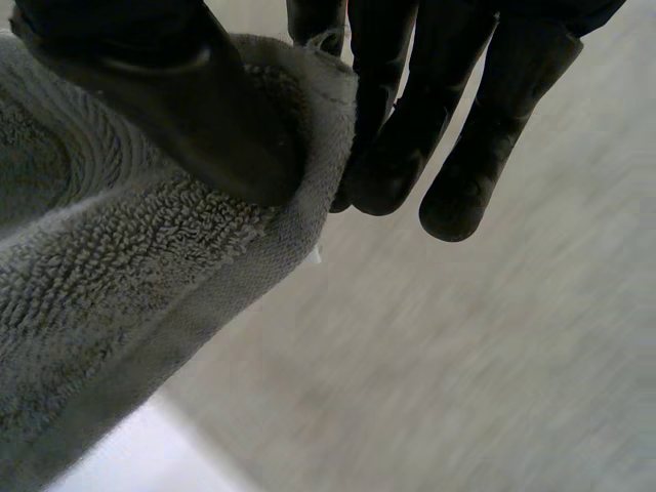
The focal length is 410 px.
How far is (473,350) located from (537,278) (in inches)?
4.97

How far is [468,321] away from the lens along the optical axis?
0.54m

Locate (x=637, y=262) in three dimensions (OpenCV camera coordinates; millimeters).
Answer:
(397, 26, 508)

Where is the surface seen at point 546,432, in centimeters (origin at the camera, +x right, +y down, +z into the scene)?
(28.7, 24.5, 51.7)

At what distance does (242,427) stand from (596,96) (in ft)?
2.15

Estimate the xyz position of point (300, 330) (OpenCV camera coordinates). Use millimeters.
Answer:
(-33, 123, 567)

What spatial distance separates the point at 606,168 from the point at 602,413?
314mm

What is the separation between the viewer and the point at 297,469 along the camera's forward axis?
56.0cm

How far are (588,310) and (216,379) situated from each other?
51.2cm

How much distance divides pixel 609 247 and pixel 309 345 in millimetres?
414

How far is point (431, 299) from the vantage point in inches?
21.40

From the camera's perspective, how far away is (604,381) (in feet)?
1.67

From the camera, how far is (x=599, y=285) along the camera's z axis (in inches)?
20.23

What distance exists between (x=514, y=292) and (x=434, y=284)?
0.339ft

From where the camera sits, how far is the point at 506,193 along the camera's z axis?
534mm

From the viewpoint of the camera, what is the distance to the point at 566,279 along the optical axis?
0.52 meters

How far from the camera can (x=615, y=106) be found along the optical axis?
517mm

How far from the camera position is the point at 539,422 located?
1.701 feet
